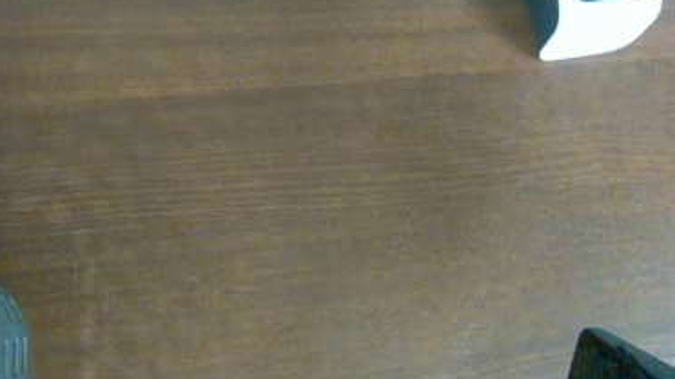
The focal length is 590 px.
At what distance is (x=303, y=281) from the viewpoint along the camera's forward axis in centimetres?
46.2

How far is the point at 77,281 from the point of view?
17.12 inches

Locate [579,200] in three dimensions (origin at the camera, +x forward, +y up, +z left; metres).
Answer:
(0.508, -0.008, -0.200)

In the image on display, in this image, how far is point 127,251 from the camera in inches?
17.51

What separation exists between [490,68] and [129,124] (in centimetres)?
30.9

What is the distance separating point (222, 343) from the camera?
444 mm

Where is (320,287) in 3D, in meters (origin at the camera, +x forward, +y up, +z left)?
(0.463, -0.076, 0.014)

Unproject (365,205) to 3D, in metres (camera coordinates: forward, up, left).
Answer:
(0.480, -0.013, -0.022)

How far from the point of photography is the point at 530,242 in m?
0.496

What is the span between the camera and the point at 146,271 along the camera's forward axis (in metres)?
0.445

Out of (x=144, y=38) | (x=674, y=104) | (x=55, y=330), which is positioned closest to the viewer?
(x=55, y=330)

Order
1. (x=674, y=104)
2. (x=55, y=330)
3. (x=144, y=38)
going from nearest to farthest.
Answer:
(x=55, y=330)
(x=144, y=38)
(x=674, y=104)

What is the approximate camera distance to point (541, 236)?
19.60 inches

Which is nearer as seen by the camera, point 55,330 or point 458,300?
point 55,330

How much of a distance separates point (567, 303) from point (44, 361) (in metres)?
0.405

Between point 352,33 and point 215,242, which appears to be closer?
point 215,242

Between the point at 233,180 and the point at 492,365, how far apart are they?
0.248m

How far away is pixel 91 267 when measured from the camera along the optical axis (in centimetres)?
43.8

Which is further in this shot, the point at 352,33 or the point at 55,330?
the point at 352,33

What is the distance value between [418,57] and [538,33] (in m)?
0.108

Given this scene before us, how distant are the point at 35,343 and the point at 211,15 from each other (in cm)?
29.4

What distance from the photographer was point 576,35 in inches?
19.32

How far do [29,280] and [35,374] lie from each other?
6.9cm
